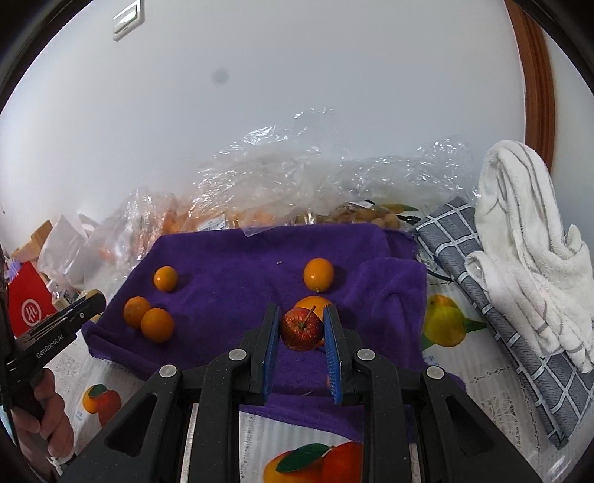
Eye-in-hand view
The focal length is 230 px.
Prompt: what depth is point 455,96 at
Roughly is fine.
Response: 253mm, roughly.

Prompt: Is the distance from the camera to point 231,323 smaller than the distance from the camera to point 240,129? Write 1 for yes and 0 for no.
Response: 1

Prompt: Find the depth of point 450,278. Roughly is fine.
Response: It's roughly 221mm from the lens.

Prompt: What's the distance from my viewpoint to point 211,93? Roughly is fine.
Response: It's about 291mm away.

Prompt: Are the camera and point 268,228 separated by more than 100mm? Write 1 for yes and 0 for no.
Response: 1

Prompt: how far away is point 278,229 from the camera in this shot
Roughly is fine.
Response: It's about 288mm away.

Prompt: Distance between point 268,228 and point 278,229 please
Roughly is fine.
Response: I'd say 13mm.

